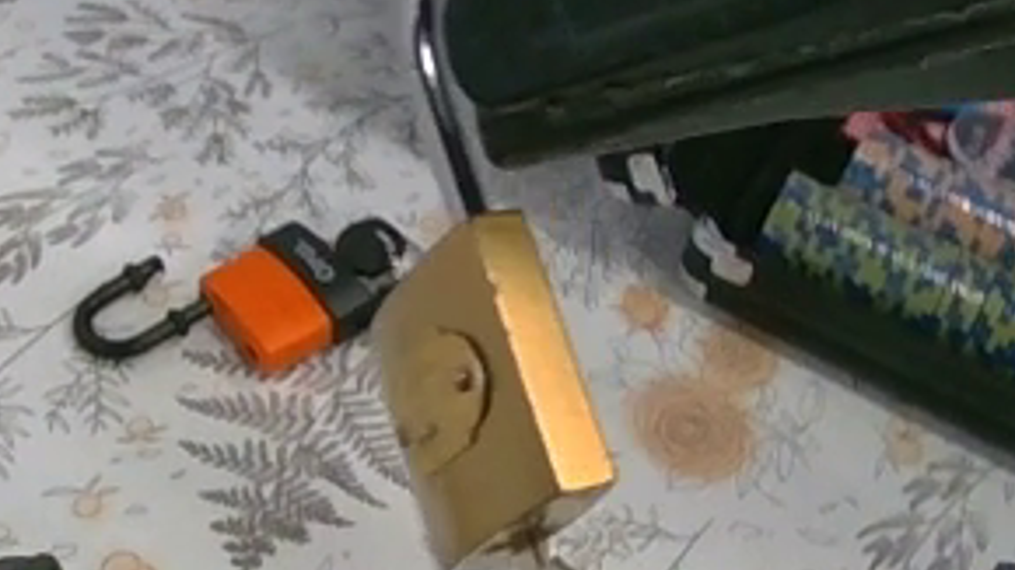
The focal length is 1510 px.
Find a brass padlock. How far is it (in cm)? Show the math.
Location: (495, 424)
Endpoints: (440, 242), (536, 553)
Span in pixels = sqrt((536 - 440)**2 + (553 - 242)**2) = 325 px
Actual span ~ 3.4 cm
Distance from the camera = focal length * actual span / span in pixels = 1510 * 3.4 / 325 = 15.8 cm
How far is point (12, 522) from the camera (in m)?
0.450
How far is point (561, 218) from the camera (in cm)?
57.5
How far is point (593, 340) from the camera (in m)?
0.538
